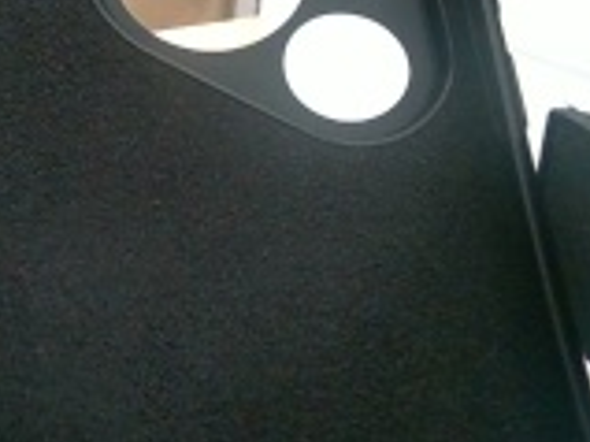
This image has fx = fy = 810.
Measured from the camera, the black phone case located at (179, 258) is 4 inches away.
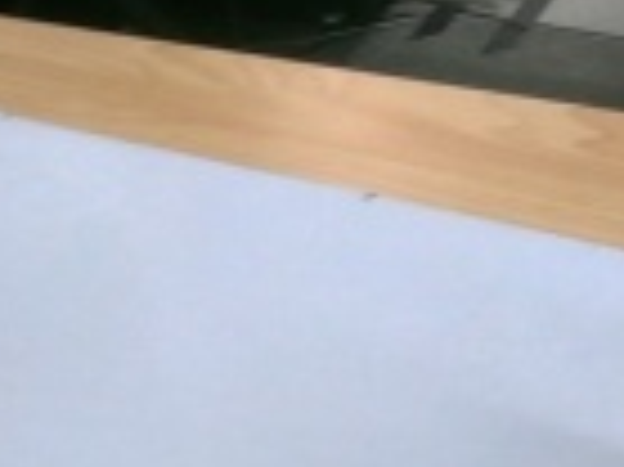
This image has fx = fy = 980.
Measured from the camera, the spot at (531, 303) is 13 inches away.
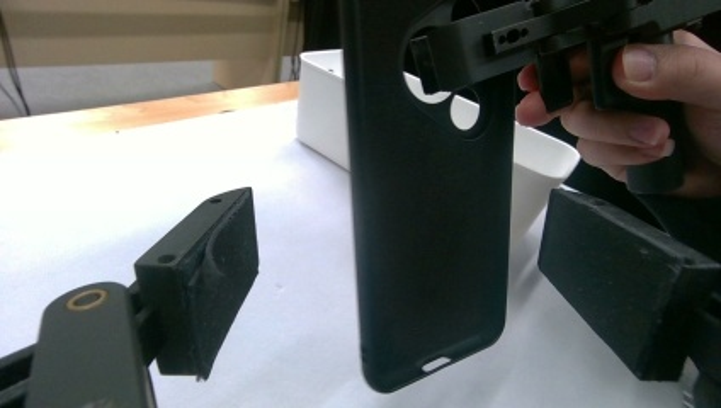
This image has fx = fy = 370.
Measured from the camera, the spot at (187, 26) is 56 inches away.
